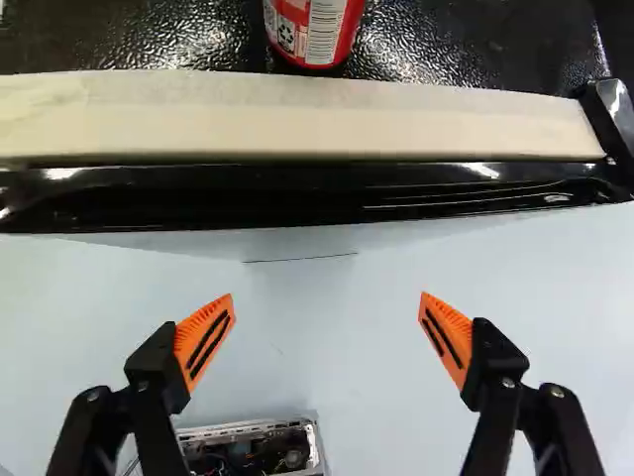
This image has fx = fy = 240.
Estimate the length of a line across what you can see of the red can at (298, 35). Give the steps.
Physical size ≈ 5.2 cm
Edges: (267, 35), (356, 35)
Size in the image = 356 - 267 = 89 px
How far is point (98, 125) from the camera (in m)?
0.12
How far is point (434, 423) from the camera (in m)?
0.97
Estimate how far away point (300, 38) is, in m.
0.13
